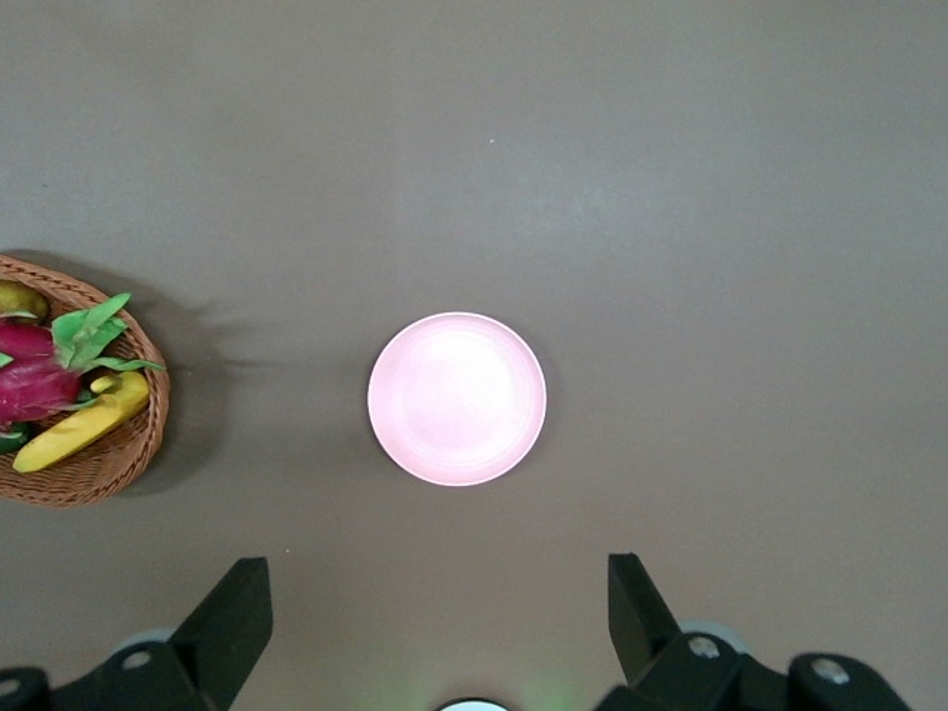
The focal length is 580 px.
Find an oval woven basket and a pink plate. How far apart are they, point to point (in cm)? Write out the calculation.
Oval woven basket: at (99, 470), depth: about 62.6 cm
Pink plate: at (455, 384), depth: about 64.8 cm
Gap across the image: about 40.2 cm
Depth gap = 64.8 - 62.6 = 2.2 cm
Straight-line distance = sqrt(gap across the image^2 + depth gap^2) = sqrt(40.2^2 + 2.2^2) = 40.3 cm
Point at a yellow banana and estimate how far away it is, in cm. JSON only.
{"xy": [123, 393], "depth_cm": 57.3}
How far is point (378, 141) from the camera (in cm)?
61.9
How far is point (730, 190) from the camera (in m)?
0.635
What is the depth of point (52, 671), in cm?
69.3
